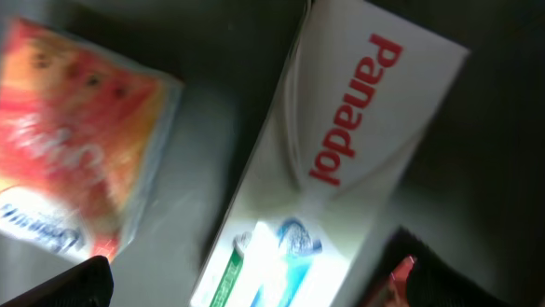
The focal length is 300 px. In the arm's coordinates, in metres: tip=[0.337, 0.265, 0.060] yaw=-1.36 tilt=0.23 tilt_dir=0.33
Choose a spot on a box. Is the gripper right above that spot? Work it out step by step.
Box: at (373, 70)
Where the gripper would land: (259, 251)
Offset right in the picture: about 0.038 m
Offset up in the picture: about 0.063 m
Picture right, in the arm's axes = (cos(yaw), sin(yaw)) = (cos(-1.36), sin(-1.36)) = (0.209, -0.978)
Picture up, in the arm's axes = (-sin(yaw), cos(yaw)) = (0.978, 0.209)
Move = offset right * picture right + offset up * picture up = 0.038 * (0.209, -0.978) + 0.063 * (0.978, 0.209) = (0.070, -0.024) m
Target = tip + move = (0.337, 0.265) + (0.070, -0.024) = (0.407, 0.241) m
Distance to move = sqrt(0.070^2 + (-0.024)^2) = 0.074 m
Lined up (within 0.02 m)? 0.074 >= 0.02, so no
